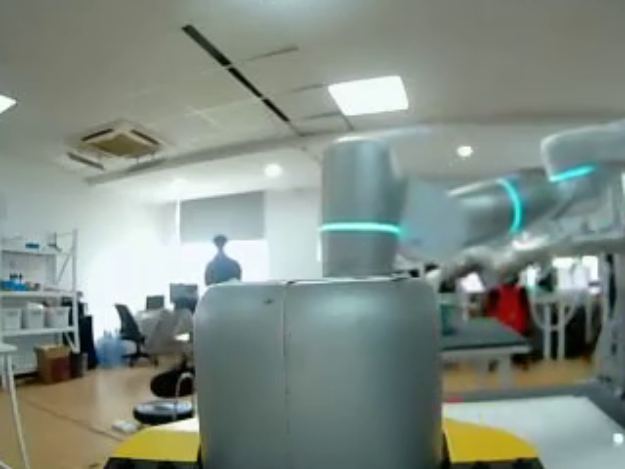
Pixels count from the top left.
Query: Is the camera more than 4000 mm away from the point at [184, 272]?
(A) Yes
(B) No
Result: (A)
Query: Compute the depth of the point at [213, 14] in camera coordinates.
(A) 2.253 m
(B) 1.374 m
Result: (A)
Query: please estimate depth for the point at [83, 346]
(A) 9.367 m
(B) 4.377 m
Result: (B)
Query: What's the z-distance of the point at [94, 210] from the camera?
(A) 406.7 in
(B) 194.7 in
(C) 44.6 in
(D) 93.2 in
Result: (B)
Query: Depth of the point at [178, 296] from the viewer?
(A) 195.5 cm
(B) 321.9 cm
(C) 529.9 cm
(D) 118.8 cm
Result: (C)
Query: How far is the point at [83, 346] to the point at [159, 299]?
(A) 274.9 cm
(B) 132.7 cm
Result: (B)
